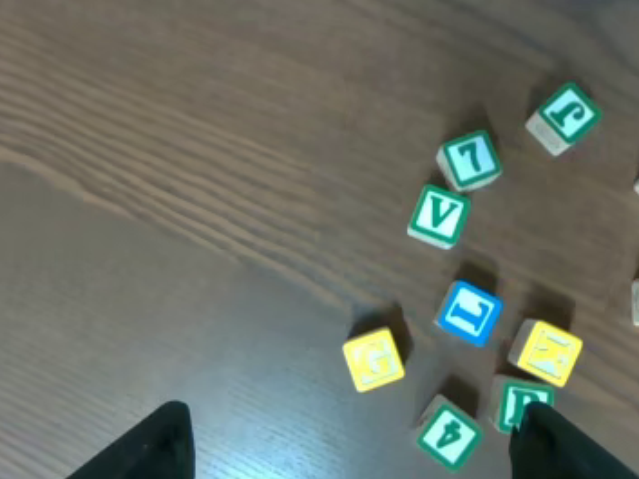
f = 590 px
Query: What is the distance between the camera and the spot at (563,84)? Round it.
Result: About 15 in from the camera.
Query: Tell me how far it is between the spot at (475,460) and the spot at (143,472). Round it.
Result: About 13 in apart.
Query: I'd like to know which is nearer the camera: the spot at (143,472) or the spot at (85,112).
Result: The spot at (143,472) is the nearer one.
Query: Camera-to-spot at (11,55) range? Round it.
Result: The spot at (11,55) sits about 17 in away.
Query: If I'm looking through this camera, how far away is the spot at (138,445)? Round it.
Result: Close to 3 in.
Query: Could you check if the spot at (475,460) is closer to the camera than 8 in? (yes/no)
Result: No.
